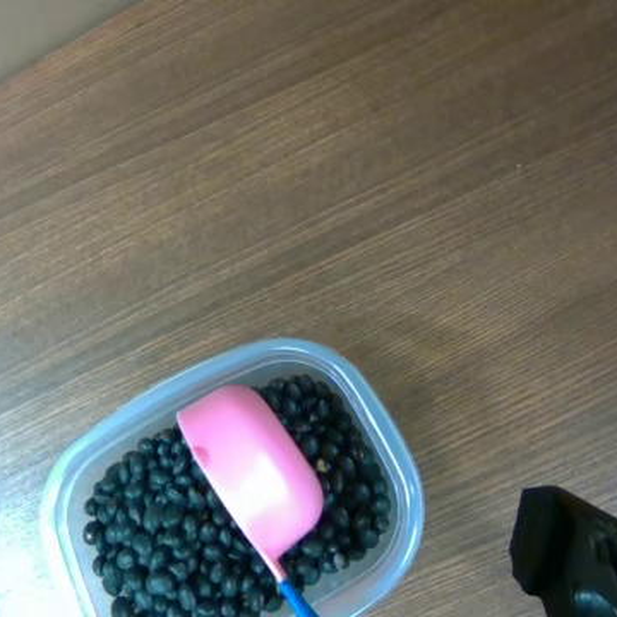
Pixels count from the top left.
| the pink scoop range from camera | 8 inches |
